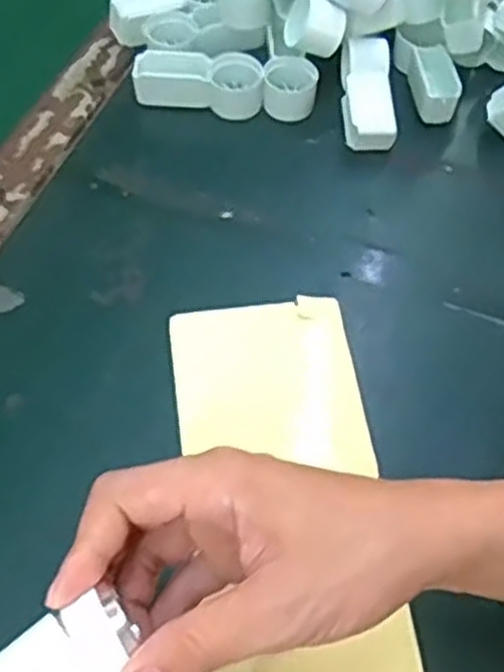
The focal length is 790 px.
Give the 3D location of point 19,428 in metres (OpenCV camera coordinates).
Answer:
(-0.130, 0.051, 0.462)

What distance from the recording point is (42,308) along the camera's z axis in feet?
1.655

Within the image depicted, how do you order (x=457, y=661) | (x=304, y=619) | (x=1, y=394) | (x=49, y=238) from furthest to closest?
(x=49, y=238) → (x=1, y=394) → (x=457, y=661) → (x=304, y=619)

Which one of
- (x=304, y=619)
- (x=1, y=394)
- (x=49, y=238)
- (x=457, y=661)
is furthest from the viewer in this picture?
(x=49, y=238)

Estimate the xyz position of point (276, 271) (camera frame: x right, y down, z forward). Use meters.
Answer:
(0.016, -0.043, 0.516)

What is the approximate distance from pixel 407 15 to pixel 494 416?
31.2 centimetres

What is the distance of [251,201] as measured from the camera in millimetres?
544

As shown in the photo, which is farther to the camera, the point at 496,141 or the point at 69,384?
the point at 496,141

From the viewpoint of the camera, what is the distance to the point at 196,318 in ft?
1.626

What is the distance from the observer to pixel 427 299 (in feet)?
1.669

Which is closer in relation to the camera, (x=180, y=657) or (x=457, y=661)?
(x=180, y=657)

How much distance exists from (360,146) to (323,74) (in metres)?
0.065

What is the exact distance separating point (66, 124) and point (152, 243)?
0.125 m

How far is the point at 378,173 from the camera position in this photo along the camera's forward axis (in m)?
0.557

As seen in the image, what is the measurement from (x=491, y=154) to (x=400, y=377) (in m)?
0.203

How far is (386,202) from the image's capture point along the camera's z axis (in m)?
0.542

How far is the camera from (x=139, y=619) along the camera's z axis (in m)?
0.338

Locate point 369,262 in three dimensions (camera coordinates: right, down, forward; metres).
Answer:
(0.079, -0.049, 0.519)

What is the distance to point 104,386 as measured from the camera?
475 mm

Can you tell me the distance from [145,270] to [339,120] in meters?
0.190

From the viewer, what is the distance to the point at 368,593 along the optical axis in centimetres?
29.3

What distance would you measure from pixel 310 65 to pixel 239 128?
0.230ft
